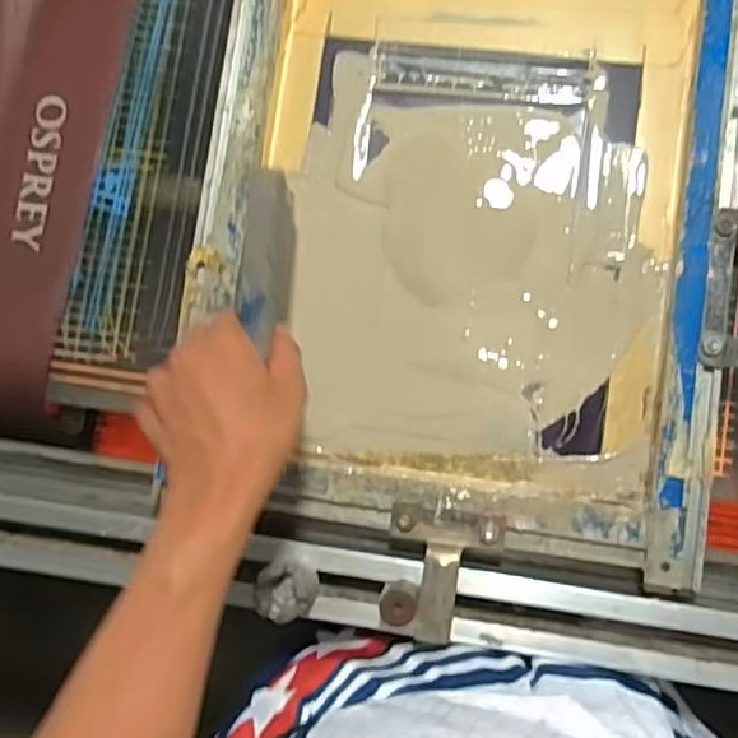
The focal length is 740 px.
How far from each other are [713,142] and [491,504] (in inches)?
12.04

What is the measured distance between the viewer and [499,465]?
550mm

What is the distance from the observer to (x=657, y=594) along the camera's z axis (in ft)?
1.643

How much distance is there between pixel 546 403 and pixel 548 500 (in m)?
0.071

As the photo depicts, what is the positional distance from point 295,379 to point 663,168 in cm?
31.4

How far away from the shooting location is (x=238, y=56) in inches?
22.92

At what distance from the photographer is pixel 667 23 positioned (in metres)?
0.536

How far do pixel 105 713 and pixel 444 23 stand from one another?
0.511 meters

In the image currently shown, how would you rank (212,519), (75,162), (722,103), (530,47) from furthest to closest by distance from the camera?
(75,162)
(530,47)
(722,103)
(212,519)

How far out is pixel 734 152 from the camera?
1.655ft

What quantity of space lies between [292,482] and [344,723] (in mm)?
185

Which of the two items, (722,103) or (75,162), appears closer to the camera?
(722,103)

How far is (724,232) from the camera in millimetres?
495

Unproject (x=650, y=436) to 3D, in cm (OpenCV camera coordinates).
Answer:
(20.5, 4.9, 52.5)

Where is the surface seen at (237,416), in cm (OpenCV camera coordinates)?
(-7.2, 2.5, 43.1)

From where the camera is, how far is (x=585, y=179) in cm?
54.3

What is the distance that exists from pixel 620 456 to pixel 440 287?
18.3 centimetres

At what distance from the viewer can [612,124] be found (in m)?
0.542

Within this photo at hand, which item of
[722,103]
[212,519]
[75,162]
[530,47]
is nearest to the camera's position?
[212,519]

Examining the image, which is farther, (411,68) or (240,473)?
(411,68)

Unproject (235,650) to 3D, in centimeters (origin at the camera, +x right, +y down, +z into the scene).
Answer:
(-13.3, 28.7, 80.5)

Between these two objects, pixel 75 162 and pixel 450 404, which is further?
pixel 75 162

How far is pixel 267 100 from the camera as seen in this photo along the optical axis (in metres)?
0.574
